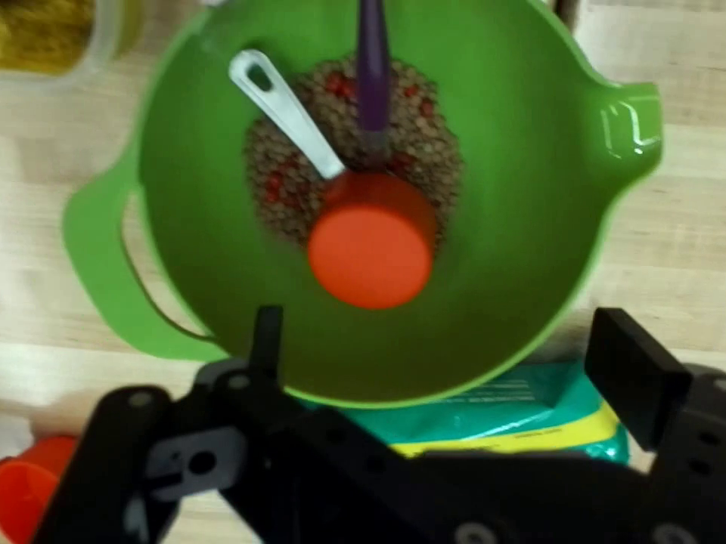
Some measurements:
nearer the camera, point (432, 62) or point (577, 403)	point (432, 62)
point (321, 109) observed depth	27.3 centimetres
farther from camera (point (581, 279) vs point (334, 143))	point (334, 143)
